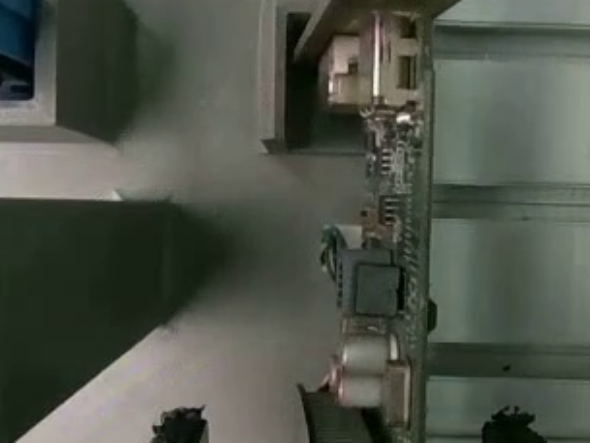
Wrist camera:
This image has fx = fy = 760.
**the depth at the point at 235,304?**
About 187 mm from the camera.

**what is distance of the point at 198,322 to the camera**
187 mm or so.

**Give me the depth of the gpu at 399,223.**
Estimated at 113 mm.

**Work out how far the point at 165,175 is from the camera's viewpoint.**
Roughly 187 mm from the viewpoint.

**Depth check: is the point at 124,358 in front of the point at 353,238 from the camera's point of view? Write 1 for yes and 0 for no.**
0

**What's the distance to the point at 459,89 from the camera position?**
Its depth is about 187 mm.

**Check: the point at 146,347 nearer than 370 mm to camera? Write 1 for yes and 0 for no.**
1

